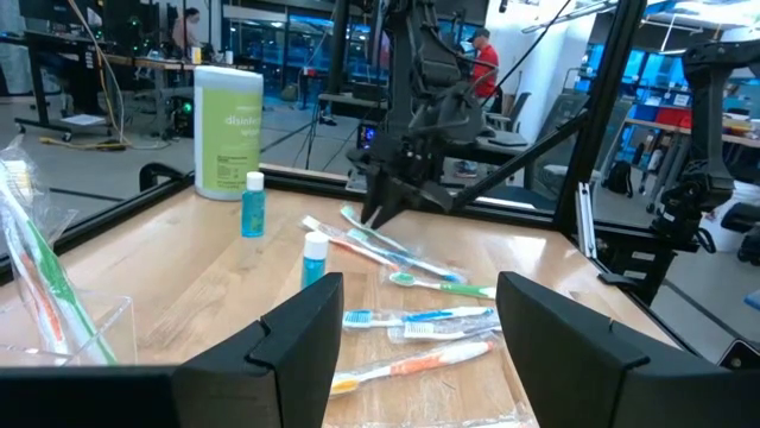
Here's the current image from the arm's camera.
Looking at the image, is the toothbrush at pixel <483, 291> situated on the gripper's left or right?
right
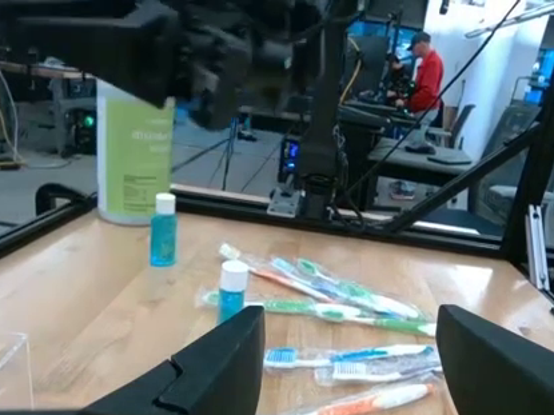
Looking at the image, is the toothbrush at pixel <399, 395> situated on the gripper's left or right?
right
